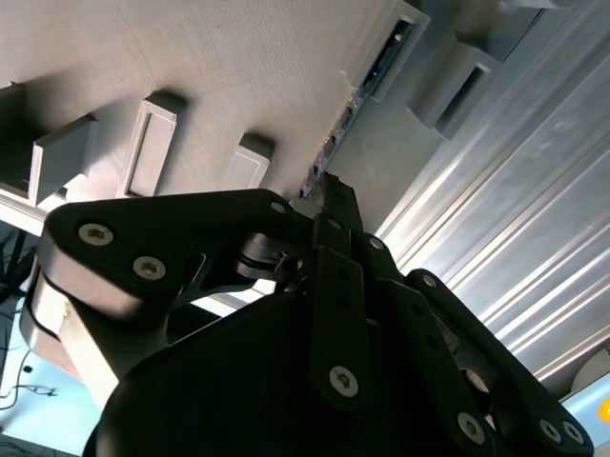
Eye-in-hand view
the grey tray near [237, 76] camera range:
17.4 cm.
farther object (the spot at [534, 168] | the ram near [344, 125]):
The spot at [534, 168].
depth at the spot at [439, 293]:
12.0 cm.
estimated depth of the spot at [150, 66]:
17.2 cm.
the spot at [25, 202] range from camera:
17.1 cm.
